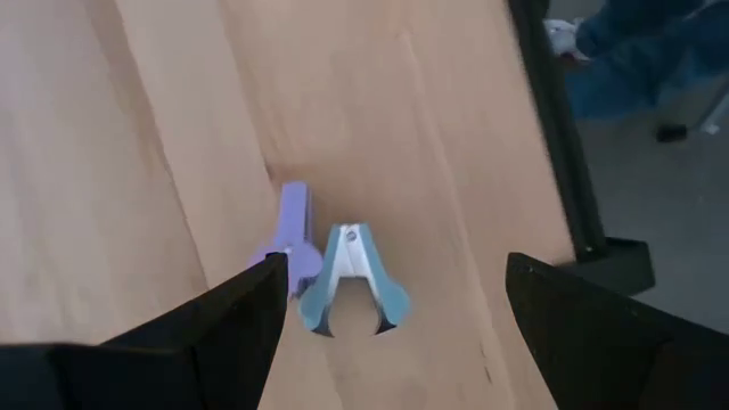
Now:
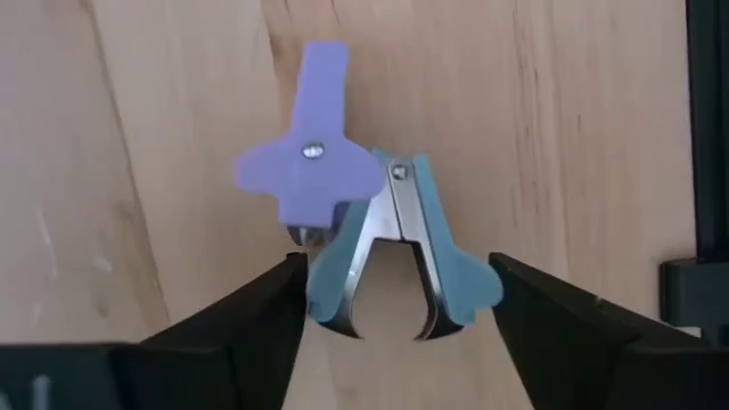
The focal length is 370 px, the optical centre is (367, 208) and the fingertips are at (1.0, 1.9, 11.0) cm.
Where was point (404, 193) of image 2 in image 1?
[355, 248]
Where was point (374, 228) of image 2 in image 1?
[339, 271]
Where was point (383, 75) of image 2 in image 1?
[336, 175]
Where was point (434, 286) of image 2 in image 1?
[378, 302]
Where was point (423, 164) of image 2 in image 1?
[365, 230]
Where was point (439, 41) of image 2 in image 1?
[369, 150]
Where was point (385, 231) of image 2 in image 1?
[346, 272]
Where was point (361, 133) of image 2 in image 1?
[329, 208]
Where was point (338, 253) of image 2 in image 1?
[314, 288]
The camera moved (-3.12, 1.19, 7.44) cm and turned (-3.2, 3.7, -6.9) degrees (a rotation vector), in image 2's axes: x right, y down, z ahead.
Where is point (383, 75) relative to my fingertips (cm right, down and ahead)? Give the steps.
Match in image 1: (336, 175)
Lens distortion: small
Corrected for the turn = (336, 175) rotated by (3.2, -3.7, 6.9) degrees = (317, 149)
Parallax in y = 149 - 75 = 74 px
Pixels from centre = 149 - 208 = -59 px
Depth = (focal length * move down - pixels from centre * move ahead) / parallax = (370 * 1.19 - (-59) * 7.44) / 74 = (440.3 - (-438.96)) / 74 = 879.26 / 74 = 11.9 cm
Right of the camera = (x - centre x) * depth / focal length = (383 - 367) * 11.9 / 370 = 0.5 cm
Down from the camera = (y - centre y) * depth / focal length = (75 - 208) * 11.9 / 370 = -4.3 cm
From the fingertips = (right, down, depth) - fingertips = (0.5, -4.3, 11.9) - (1.0, 1.9, 11.0) = (-0.5, -6.2, 0.9) cm
Between the fingers? no
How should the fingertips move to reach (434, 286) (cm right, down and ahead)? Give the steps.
Match in image 1: (378, 302)
Lens distortion: small
Corrected for the turn = (378, 302) rotated by (3.2, -3.7, 6.9) degrees = (344, 280)
Parallax in x = 344 - 434 = -90 px
Pixels from centre = 344 - 367 = -23 px
Depth = (focal length * move right - pixels from centre * move ahead) / parallax = (370 * (-3.12) - (-23) * 7.44) / (-90) = (-1154.4 - (-171.12)) / (-90) = -983.28 / (-90) = 10.9 cm
Right of the camera = (x - centre x) * depth / focal length = (434 - 367) * 10.9 / 370 = 2.0 cm
Down from the camera = (y - centre y) * depth / focal length = (286 - 208) * 10.9 / 370 = 2.3 cm
From the fingertips = (right, down, depth) - fingertips = (2.0, 2.3, 10.9) - (1.0, 1.9, 11.0) = (1.0, 0.4, -0.1) cm
Between the fingers? yes
